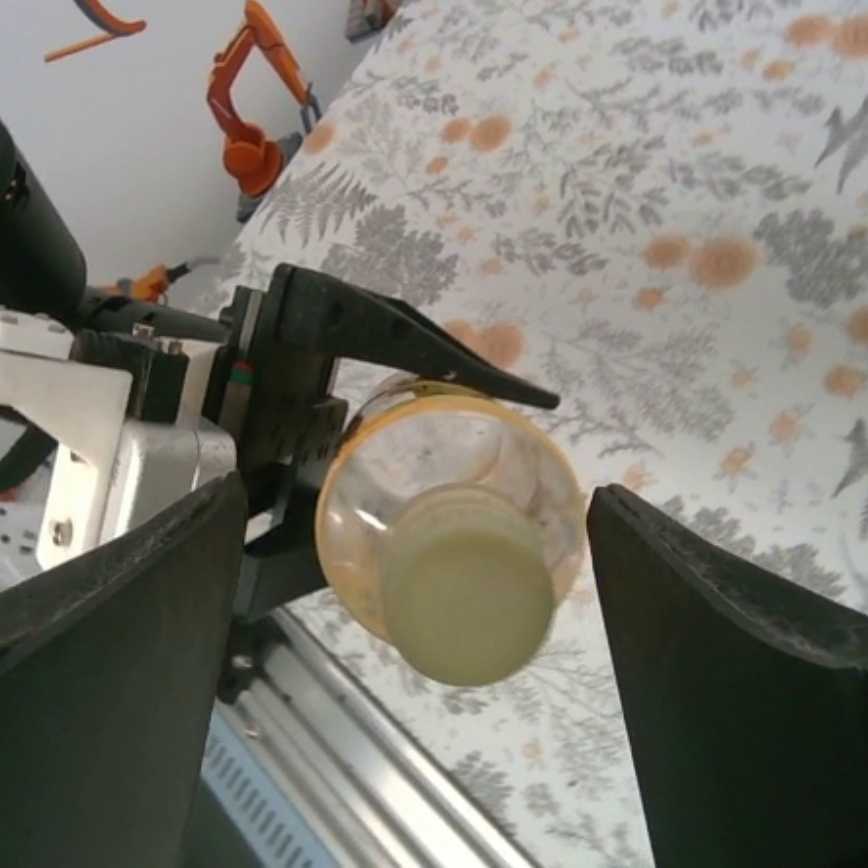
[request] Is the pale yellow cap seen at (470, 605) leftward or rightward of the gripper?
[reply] right
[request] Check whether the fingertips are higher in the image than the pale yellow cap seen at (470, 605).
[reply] yes
